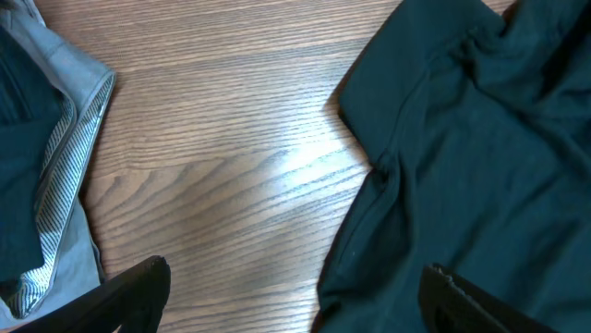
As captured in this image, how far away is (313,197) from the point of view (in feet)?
0.90

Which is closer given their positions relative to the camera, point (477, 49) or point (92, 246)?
point (92, 246)

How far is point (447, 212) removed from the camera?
0.28m

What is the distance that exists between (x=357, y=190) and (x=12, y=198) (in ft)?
0.80

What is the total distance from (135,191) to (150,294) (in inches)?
7.95

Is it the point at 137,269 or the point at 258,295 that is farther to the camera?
the point at 258,295

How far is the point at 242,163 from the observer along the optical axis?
269 millimetres

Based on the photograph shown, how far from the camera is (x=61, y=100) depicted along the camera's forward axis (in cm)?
20.4

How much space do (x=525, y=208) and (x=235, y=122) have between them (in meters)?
0.29

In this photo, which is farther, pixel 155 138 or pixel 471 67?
pixel 471 67

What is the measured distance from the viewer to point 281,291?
26.9cm

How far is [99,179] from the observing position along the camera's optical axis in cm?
25.7

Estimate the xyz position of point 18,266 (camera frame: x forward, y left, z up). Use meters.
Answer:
(0.179, 0.168, -0.060)

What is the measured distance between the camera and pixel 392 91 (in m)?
0.28

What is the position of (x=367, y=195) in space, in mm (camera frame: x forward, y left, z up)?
(278, -65, -26)

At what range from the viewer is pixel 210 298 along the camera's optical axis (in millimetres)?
263

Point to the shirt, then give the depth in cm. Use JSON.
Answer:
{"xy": [480, 139], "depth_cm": 29.0}

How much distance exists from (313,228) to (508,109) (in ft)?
0.74
